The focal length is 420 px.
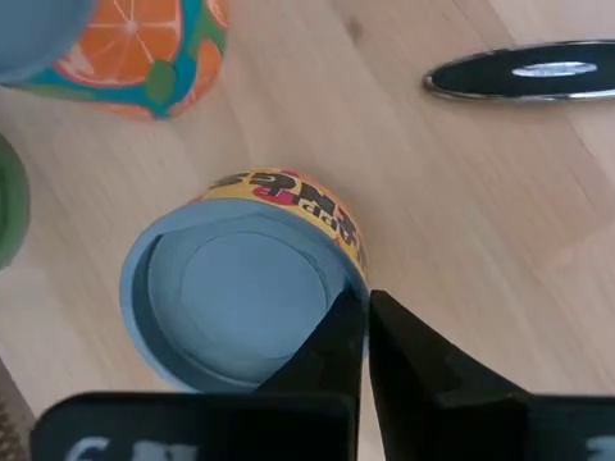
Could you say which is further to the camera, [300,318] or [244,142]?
[244,142]

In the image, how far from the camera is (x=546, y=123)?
6.41 inches

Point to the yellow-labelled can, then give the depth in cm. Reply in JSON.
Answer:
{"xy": [245, 288], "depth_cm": 11.7}

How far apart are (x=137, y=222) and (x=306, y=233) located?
0.091m

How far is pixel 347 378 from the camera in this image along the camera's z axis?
0.062 meters

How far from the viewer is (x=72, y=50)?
100mm

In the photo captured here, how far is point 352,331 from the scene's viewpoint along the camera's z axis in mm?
80

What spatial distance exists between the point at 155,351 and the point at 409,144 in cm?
9.9

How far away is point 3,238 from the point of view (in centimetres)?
16.9

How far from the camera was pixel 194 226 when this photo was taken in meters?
0.111

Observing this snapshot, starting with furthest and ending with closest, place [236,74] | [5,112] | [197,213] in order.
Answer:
1. [5,112]
2. [236,74]
3. [197,213]

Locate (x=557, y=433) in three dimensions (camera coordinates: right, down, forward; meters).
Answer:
(0.022, 0.018, 0.035)

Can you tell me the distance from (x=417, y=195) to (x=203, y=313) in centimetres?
7.7

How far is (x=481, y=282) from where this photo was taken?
0.161 m

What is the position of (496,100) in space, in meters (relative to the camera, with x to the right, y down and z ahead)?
(0.075, -0.051, 0.161)

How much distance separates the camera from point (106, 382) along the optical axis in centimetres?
17.2

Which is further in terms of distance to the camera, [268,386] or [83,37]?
[83,37]

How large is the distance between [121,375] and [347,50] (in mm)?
152
